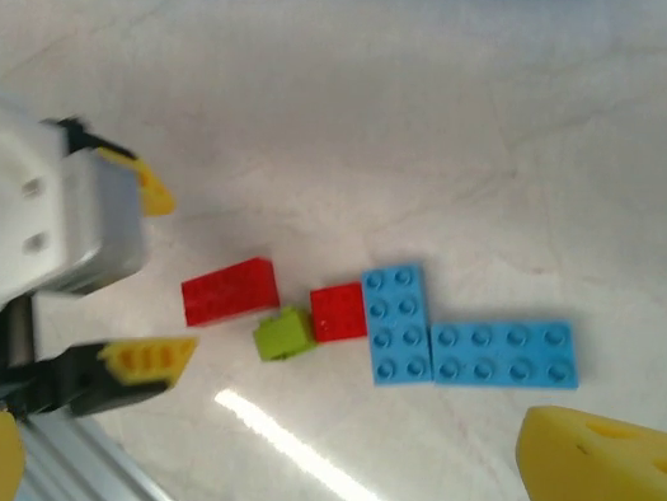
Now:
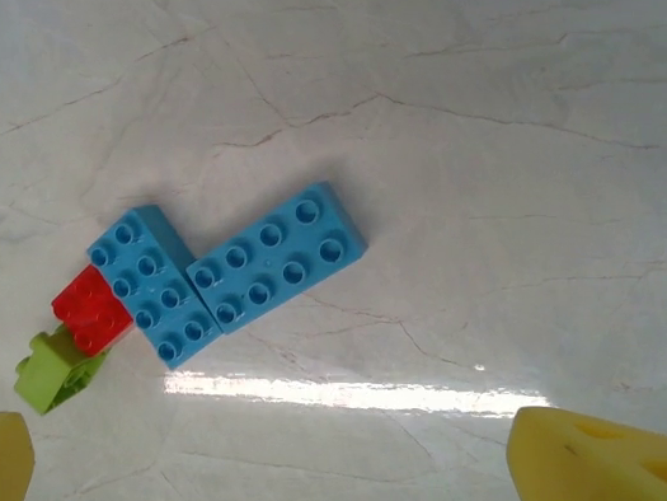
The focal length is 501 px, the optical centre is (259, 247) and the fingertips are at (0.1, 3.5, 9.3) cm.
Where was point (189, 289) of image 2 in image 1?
[425, 338]
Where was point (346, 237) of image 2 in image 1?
[573, 369]
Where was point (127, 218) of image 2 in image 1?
[409, 267]
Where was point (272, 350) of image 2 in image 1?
[452, 415]
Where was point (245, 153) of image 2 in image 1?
[515, 272]
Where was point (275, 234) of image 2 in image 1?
[519, 338]
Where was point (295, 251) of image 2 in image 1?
[527, 357]
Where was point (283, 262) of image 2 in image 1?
[514, 360]
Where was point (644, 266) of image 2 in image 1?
out of view
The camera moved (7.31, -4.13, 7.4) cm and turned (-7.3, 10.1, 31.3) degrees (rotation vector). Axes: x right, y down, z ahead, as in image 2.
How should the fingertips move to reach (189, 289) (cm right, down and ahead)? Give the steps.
In image 1: (425, 338)
Lens distortion: small
Corrected for the turn = (425, 338) rotated by (7.3, -10.1, -31.3) degrees = (340, 202)
Disparity in x = 340 - 189 = 151 px
Pixels from centre = 340 - 259 = 81 px
Depth = (focal length * move right - pixels from centre * move ahead) / disparity = (501 * 7.31 - 81 * 7.4) / 151 = (3662.31 - 599.4) / 151 = 3062.91 / 151 = 20.3 cm
Right of the camera = (x - centre x) * depth / focal length = (189 - 259) * 20.3 / 501 = -2.8 cm
Down from the camera = (y - centre y) * depth / focal length = (289 - 247) * 20.3 / 501 = 1.7 cm
Offset = (right, down, depth) - fingertips = (-2.8, 1.7, 20.3) - (0.1, 3.5, 9.3) = (-2.9, -1.8, 11.0) cm
If I closed now, would that point be between the fingertips? no
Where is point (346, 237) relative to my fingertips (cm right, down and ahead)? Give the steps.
In image 1: (573, 369)
Lens distortion: small
Corrected for the turn = (573, 369) rotated by (7.3, -10.1, -31.3) degrees = (463, 157)
Disparity in x = 463 - 346 = 117 px
Pixels from centre = 463 - 259 = 204 px
Depth = (focal length * move right - pixels from centre * move ahead) / disparity = (501 * 7.31 - 204 * 7.4) / 117 = (3662.31 - 1509.6) / 117 = 2152.71 / 117 = 18.4 cm
Right of the camera = (x - centre x) * depth / focal length = (346 - 259) * 18.4 / 501 = 3.2 cm
Down from the camera = (y - centre y) * depth / focal length = (237 - 247) * 18.4 / 501 = -0.4 cm
Offset = (right, down, depth) - fingertips = (3.2, -0.4, 18.4) - (0.1, 3.5, 9.3) = (3.1, -3.9, 9.1) cm
If I closed now, would that point be between the fingertips? no
